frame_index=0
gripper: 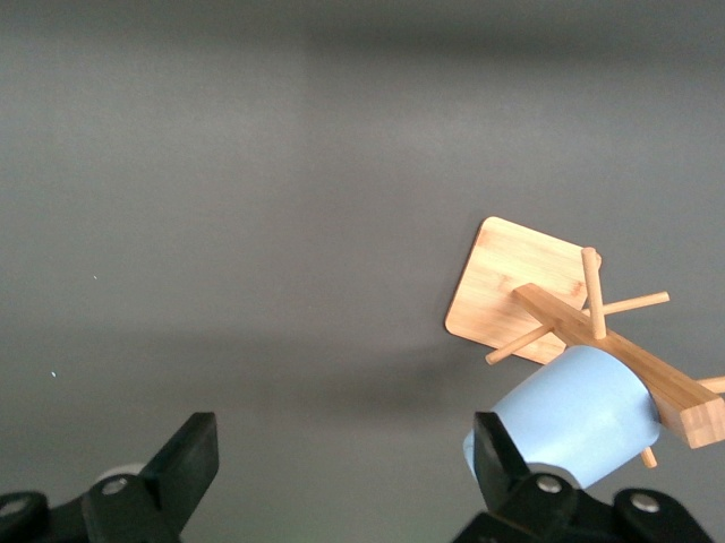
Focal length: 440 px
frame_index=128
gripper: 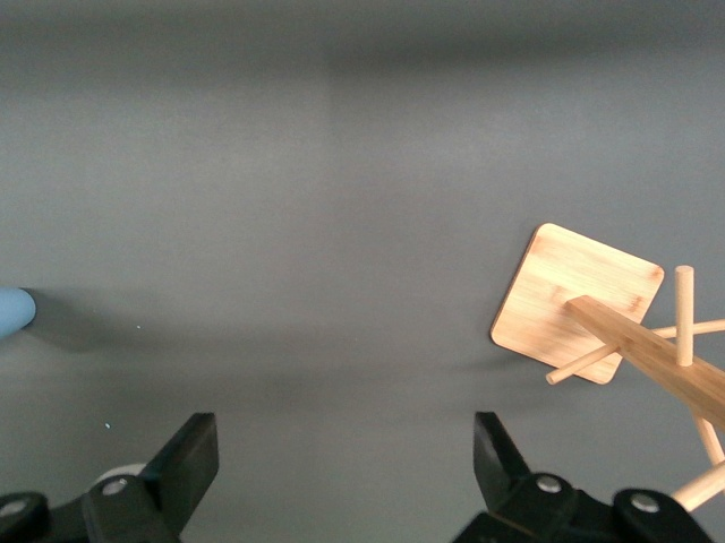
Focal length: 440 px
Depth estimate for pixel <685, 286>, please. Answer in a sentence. I'd say 29.3 cm.
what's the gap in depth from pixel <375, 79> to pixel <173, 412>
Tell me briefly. Close to 8.5 cm.
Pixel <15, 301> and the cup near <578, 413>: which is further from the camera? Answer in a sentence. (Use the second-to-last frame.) That would be pixel <15, 301>.
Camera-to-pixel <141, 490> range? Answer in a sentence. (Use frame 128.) I'd say 10.4 cm.
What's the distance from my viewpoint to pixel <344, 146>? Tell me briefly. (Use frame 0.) About 55.6 cm.
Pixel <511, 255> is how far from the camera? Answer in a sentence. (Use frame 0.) It's roughly 56.2 cm from the lens.
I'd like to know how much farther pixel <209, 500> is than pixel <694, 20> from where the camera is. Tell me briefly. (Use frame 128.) Estimated 13.5 cm.
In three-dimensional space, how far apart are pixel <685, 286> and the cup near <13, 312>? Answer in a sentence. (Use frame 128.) It's about 70.8 cm.
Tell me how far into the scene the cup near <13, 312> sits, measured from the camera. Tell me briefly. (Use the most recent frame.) Close to 54.7 cm.
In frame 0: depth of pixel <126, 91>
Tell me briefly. Estimated at 55.2 cm.
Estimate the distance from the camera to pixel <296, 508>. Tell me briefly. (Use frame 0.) Roughly 63.4 cm.
